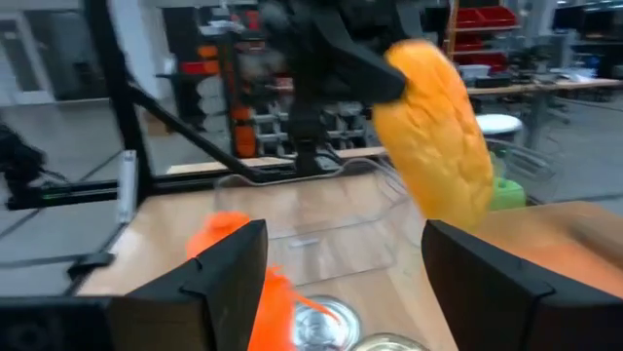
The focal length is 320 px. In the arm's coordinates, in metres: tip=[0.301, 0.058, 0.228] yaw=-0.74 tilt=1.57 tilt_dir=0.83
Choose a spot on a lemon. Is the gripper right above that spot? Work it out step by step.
Lemon: at (439, 146)
Where the gripper would land: below the image
Offset right in the image ≈ 0.059 m
Offset up in the image ≈ 0.072 m
Image right, in the arm's axes = (cos(yaw), sin(yaw)) = (cos(-0.74), sin(-0.74)) = (0.738, -0.674)
Image up, in the arm's axes = (-sin(yaw), cos(yaw)) = (0.674, 0.738)
Move = offset right × image right + offset up × image up = 0.059 × (0.738, -0.674) + 0.072 × (0.674, 0.738) = (0.092, 0.013) m
Target = tip + move = (0.301, 0.058) + (0.092, 0.013) = (0.393, 0.071) m
Length of the move = √(0.092² + 0.013²) = 0.093 m
Lined up (within 0.02 m)? 0.093 ≥ 0.02, so no
